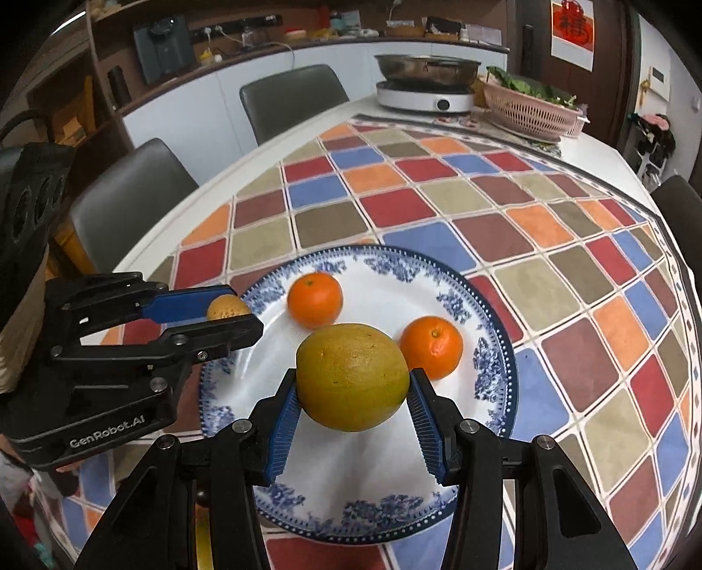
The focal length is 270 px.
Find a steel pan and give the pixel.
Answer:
[428, 71]

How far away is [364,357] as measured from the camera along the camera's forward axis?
0.329 ft

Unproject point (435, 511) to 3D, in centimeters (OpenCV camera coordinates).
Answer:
(4.3, 11.2, 10.8)

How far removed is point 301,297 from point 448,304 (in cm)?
10.4

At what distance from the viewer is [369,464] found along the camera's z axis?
0.138 m

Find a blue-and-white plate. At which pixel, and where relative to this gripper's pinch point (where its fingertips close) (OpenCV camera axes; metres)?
[487, 311], offset (0.093, -0.030, 0.047)

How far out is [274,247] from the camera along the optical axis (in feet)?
0.859

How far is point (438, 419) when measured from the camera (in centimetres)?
8.0

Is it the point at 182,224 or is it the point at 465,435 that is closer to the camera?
the point at 465,435

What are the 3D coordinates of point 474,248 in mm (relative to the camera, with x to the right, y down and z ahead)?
(111, -50, 232)

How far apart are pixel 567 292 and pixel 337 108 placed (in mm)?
679

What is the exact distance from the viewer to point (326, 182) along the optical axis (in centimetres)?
33.0

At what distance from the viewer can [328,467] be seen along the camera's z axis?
0.139 meters

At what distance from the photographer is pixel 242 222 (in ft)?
0.981

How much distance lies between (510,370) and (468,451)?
0.106 meters

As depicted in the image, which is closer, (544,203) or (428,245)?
(428,245)

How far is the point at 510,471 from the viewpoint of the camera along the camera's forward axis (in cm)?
6.1

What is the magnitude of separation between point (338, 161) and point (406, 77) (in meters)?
0.338

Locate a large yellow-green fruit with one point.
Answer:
[353, 376]

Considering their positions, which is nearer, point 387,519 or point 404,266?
point 387,519
